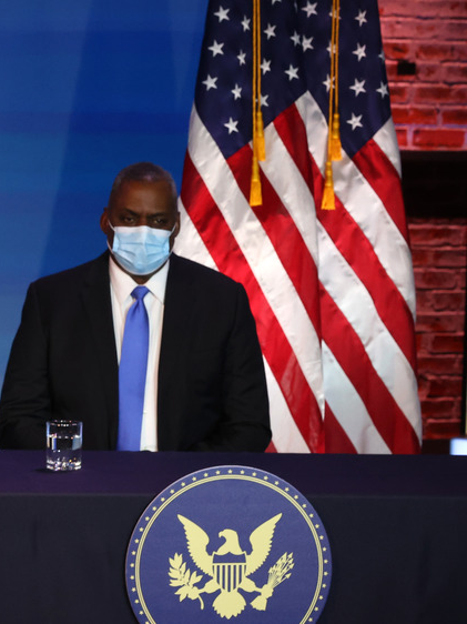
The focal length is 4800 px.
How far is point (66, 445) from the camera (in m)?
8.815
